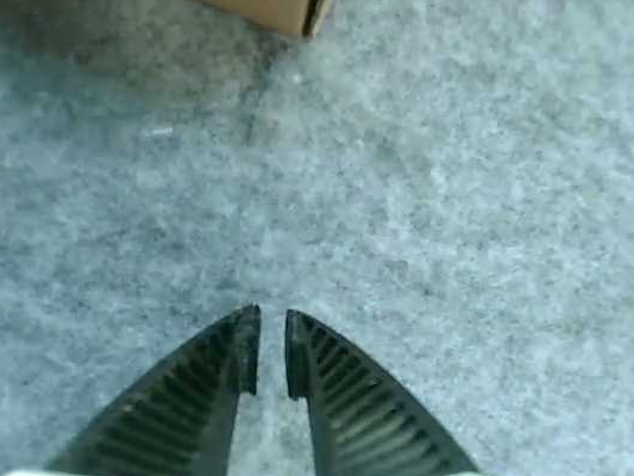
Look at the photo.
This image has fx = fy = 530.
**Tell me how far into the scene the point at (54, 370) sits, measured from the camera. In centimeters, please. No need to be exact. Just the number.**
12

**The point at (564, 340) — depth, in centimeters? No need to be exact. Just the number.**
14

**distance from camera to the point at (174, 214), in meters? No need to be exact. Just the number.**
0.13

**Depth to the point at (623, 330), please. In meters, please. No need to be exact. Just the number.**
0.14

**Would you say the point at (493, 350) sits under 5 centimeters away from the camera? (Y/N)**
N

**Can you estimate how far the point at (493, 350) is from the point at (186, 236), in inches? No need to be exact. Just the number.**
3

